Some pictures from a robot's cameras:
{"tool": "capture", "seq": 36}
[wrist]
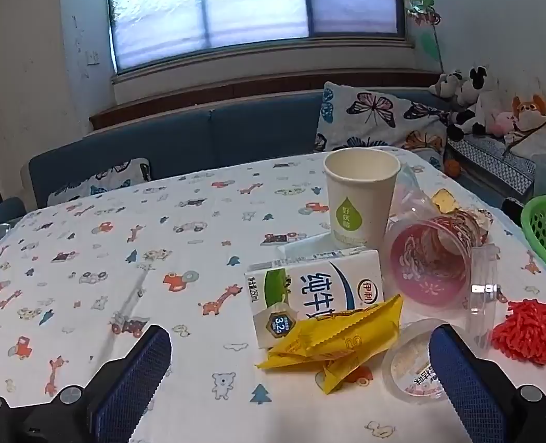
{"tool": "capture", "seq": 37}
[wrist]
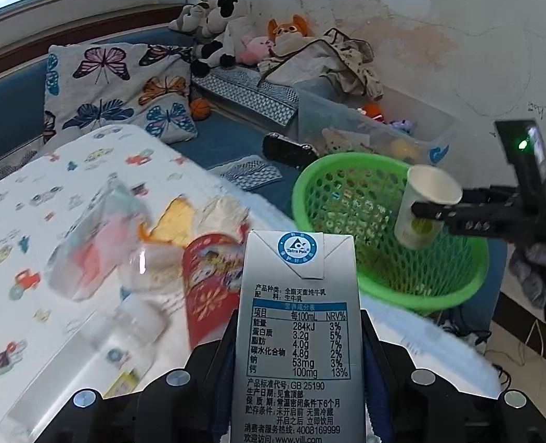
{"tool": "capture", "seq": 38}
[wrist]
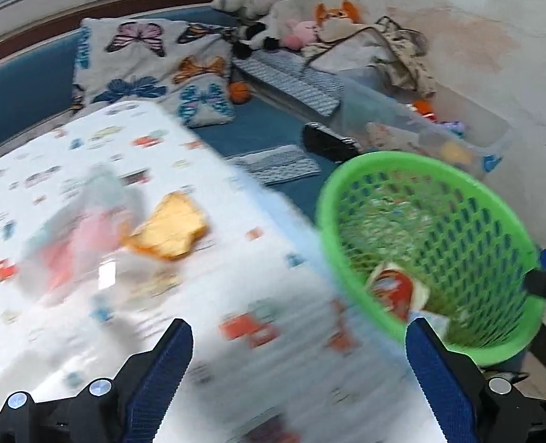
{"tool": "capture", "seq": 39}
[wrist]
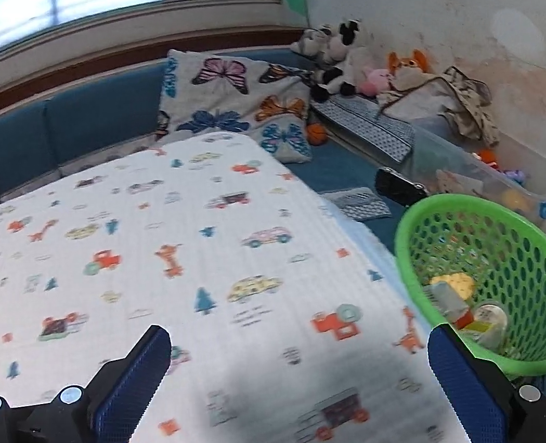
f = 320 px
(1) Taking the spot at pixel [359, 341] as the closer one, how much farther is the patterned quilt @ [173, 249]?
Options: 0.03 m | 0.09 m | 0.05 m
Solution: 0.09 m
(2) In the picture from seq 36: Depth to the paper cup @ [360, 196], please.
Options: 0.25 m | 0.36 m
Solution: 0.25 m
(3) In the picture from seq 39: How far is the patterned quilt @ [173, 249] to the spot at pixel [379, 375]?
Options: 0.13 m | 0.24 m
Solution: 0.24 m
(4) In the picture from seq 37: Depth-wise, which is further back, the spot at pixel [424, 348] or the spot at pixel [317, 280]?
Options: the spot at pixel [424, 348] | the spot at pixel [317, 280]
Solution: the spot at pixel [424, 348]
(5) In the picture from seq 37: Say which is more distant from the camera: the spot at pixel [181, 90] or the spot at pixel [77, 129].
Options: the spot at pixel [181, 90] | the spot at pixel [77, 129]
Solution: the spot at pixel [181, 90]
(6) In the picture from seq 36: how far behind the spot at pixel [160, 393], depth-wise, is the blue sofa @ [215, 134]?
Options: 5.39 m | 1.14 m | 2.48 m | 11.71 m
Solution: 1.14 m
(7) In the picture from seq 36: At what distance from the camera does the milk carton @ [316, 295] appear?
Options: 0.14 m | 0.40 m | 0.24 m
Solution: 0.24 m
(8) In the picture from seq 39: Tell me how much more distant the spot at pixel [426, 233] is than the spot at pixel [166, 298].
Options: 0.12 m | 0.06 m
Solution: 0.12 m
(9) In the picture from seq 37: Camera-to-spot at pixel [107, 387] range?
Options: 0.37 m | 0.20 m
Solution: 0.20 m
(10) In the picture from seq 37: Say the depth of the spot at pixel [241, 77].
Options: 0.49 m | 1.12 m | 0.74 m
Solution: 1.12 m
